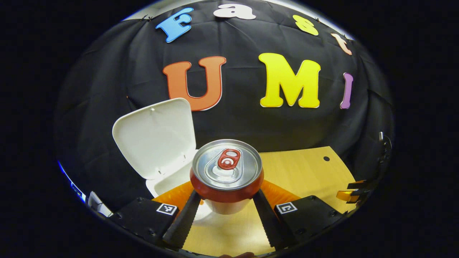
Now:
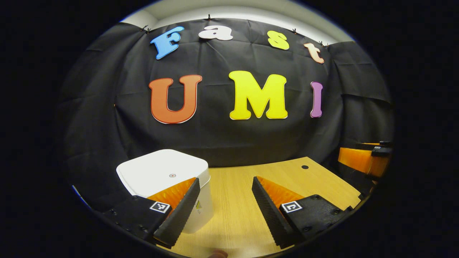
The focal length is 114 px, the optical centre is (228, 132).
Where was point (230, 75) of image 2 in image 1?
[260, 57]
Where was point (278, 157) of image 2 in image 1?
[303, 145]
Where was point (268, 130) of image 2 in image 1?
[299, 118]
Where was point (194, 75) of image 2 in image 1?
[216, 56]
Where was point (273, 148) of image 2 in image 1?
[300, 137]
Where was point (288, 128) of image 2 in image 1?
[319, 117]
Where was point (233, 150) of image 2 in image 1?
[261, 138]
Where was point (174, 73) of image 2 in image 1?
[192, 56]
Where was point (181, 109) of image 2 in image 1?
[205, 95]
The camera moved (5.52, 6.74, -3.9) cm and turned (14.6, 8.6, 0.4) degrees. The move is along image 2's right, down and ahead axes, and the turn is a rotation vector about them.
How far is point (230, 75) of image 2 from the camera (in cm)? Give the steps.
Same point in image 1: (260, 57)
Lens distortion: too large to triangulate
Depth by eye ~ 48.9 cm
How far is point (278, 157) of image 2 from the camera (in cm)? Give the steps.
Same point in image 1: (303, 145)
Lens distortion: too large to triangulate
Depth by eye ~ 62.8 cm
